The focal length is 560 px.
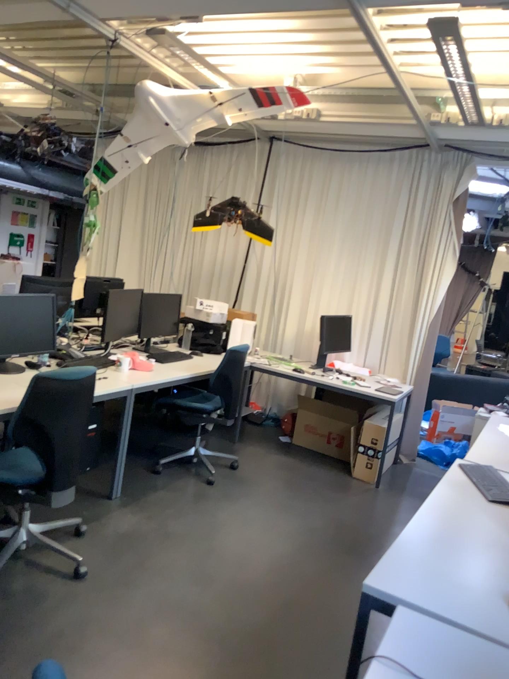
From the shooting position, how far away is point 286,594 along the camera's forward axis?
8.98ft

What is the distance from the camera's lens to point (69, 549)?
2799 millimetres

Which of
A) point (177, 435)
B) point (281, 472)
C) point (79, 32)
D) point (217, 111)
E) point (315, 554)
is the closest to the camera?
point (315, 554)

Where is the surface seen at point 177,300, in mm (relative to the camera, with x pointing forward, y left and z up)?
(4582, 637, 308)

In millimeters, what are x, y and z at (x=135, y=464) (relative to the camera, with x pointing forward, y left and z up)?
(4105, 881, -926)

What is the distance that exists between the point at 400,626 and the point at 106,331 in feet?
9.81

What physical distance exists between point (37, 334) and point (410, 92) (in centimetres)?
322

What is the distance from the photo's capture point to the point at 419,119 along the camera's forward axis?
443cm

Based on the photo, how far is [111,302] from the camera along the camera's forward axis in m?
3.94

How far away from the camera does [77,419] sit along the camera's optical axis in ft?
8.44

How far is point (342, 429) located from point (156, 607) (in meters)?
2.73

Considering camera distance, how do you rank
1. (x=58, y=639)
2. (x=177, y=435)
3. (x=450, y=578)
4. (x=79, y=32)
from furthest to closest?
(x=177, y=435)
(x=79, y=32)
(x=58, y=639)
(x=450, y=578)

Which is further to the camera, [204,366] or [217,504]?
[204,366]

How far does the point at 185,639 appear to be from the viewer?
230 centimetres

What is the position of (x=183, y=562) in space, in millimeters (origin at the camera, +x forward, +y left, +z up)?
(2867, 371, -1147)

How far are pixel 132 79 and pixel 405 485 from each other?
367cm

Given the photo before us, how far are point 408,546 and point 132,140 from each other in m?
3.48

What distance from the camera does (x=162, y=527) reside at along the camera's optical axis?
3189mm

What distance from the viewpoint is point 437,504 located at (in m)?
2.28

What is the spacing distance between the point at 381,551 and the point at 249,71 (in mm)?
3720

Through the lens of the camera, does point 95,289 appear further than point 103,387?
Yes

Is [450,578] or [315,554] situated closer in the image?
[450,578]

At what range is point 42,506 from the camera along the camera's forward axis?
3129 mm
